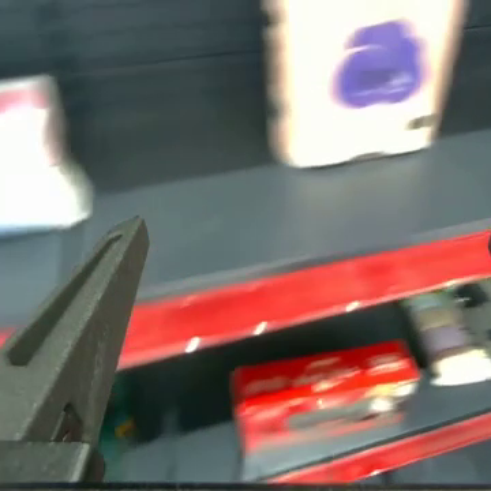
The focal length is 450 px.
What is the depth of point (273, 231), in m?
0.369
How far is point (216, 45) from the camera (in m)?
0.514
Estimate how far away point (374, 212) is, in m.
0.384
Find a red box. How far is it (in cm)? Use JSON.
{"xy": [318, 396], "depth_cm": 59.4}
